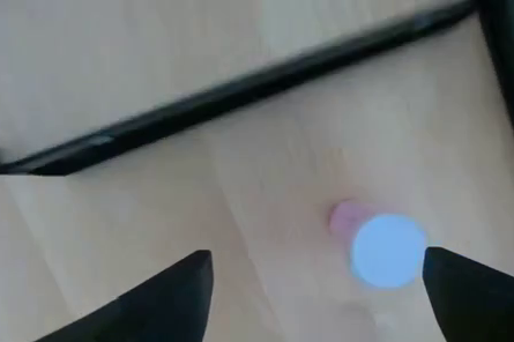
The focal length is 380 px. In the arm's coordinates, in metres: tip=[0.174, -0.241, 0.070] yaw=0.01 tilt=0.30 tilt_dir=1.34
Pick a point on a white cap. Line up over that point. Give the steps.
White cap: pixel (380, 245)
Spot straight below the gripper: (294, 232)
Error right in the image ≈ 0.023 m
Error up in the image ≈ 0.004 m
Image right, in the arm's axes = (cos(yaw), sin(yaw)) = (cos(0.01), sin(0.01)) = (1.000, 0.010)
Image up, in the arm's axes = (-sin(yaw), cos(yaw)) = (-0.010, 1.000)
Move = error right × image right + error up × image up = 0.023 × (1.000, 0.010) + 0.004 × (-0.010, 1.000) = (0.023, 0.004) m
New position = tip + move = (0.174, -0.241) + (0.023, 0.004) = (0.197, -0.237) m
Distance to move = √(0.023² + 0.004²) = 0.023 m
Lined up before the move (within 0.02 m)? 0.023 ≥ 0.02, so no
